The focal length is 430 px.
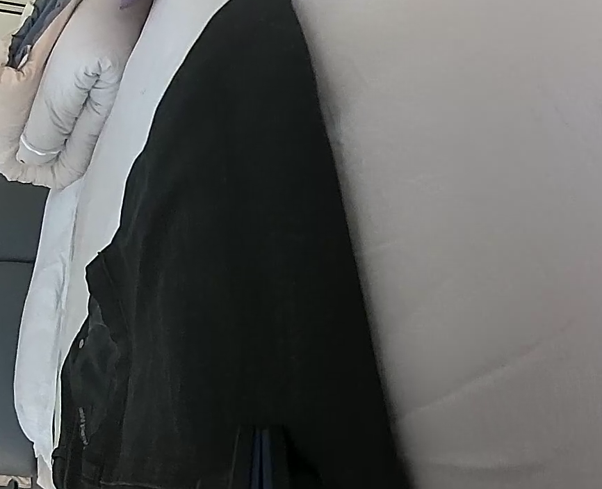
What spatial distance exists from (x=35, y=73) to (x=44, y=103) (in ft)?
0.37

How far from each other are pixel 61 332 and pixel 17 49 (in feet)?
3.10

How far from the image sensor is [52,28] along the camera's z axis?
1096mm

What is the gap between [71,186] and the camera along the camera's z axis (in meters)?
1.52

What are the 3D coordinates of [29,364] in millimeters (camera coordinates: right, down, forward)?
(-935, 380, 1222)

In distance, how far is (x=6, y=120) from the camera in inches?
45.79

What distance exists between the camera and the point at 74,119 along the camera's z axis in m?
1.22

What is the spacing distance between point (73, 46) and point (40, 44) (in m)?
0.15

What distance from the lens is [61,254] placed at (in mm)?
1376

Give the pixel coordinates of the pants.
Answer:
(236, 233)

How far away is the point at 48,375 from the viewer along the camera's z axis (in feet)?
3.71

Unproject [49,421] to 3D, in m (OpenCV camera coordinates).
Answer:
(-0.758, 0.506, 1.045)

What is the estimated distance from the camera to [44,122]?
3.891 feet

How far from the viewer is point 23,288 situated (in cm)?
164.6
